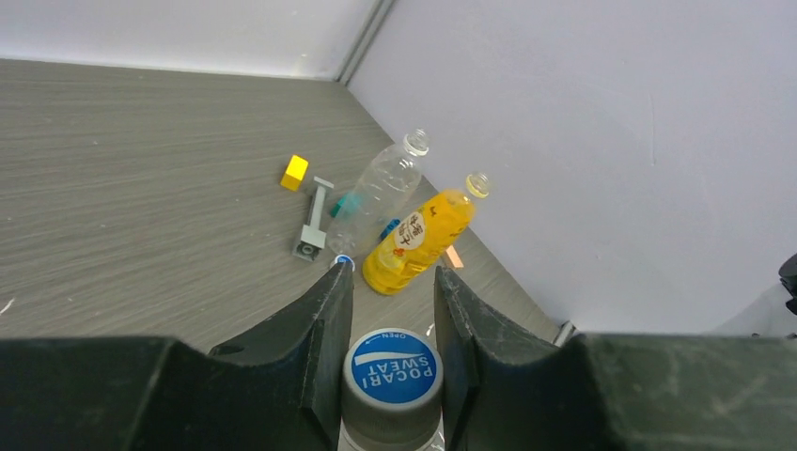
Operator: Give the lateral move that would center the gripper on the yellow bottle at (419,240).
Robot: right by 30 mm
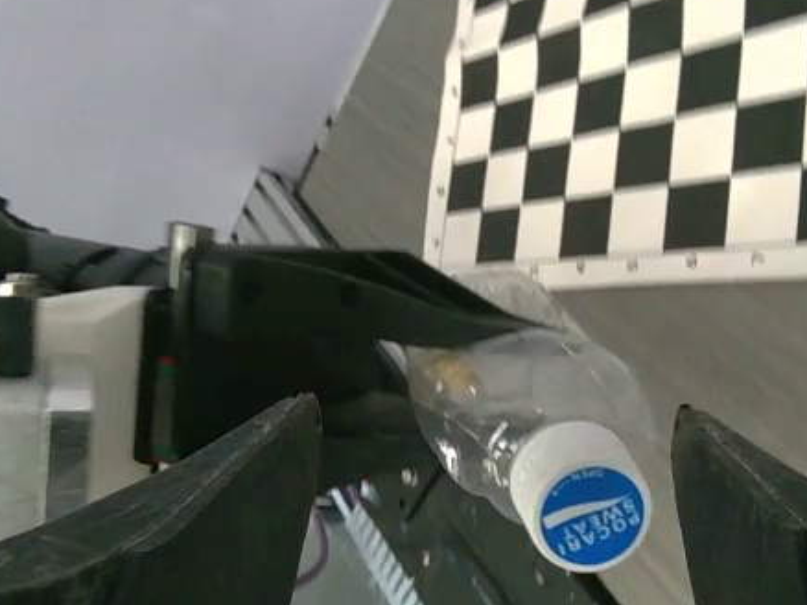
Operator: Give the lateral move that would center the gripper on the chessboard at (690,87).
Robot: right by 99 mm
